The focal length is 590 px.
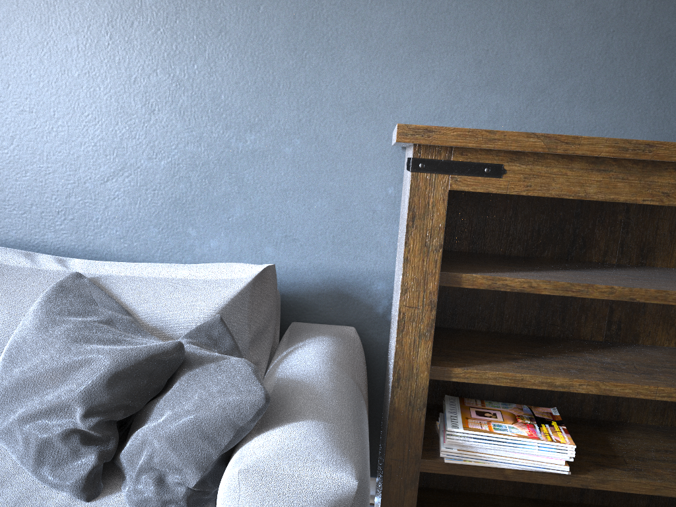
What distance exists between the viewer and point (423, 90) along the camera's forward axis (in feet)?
5.47

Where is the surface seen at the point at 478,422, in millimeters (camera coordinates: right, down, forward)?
(358, 409, 1495)

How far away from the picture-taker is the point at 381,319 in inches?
70.7

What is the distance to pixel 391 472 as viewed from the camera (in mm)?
1426

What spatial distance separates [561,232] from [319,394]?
0.88 meters

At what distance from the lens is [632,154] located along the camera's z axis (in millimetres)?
1210

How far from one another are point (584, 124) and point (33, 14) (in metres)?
1.62

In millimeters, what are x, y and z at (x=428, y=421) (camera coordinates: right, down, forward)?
(258, 451, 1663)

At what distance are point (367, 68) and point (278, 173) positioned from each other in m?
0.39

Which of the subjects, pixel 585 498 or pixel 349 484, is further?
pixel 585 498

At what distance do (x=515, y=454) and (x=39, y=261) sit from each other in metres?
1.34

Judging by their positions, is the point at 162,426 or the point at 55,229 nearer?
the point at 162,426

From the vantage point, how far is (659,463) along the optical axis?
1.51m

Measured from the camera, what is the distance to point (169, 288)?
149cm

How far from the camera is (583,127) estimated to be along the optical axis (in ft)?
5.43

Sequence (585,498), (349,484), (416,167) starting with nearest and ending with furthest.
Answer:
1. (349,484)
2. (416,167)
3. (585,498)

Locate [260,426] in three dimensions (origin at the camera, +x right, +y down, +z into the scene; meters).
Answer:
(-0.15, 0.32, 1.13)

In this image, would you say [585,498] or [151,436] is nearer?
[151,436]

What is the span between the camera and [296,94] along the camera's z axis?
1.70 metres

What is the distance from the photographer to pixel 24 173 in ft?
5.89

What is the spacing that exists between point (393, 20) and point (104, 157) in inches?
37.1

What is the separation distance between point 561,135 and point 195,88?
1.04m

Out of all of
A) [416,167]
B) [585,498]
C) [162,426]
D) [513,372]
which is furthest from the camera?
[585,498]
